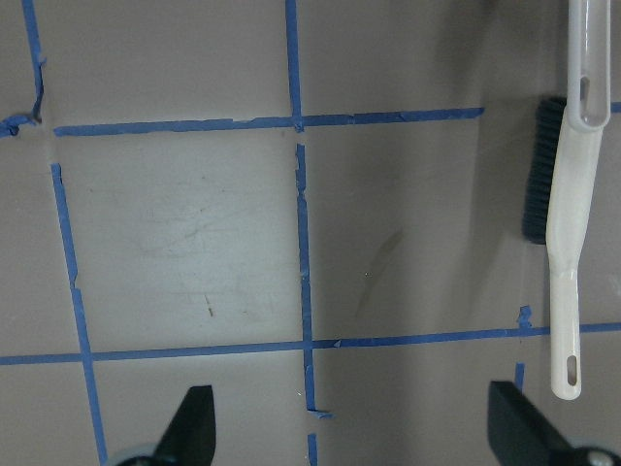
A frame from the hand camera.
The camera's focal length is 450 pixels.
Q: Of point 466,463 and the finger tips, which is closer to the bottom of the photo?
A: point 466,463
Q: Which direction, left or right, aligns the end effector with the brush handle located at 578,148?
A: right
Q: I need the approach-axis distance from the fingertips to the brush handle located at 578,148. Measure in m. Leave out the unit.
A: 0.258
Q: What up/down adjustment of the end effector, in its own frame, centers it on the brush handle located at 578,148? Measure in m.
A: 0.107 up
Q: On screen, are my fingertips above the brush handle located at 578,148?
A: no
